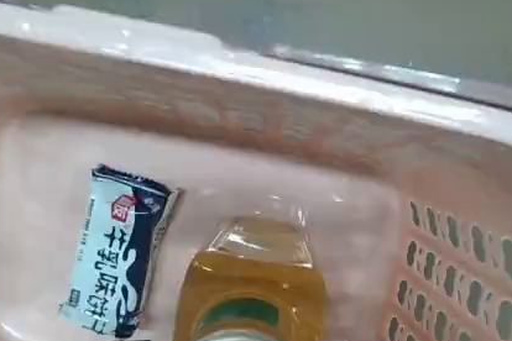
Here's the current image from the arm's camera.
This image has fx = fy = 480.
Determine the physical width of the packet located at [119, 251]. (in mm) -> 40 mm
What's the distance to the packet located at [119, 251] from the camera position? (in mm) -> 257 mm
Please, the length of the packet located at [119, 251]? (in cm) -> 8.9 cm
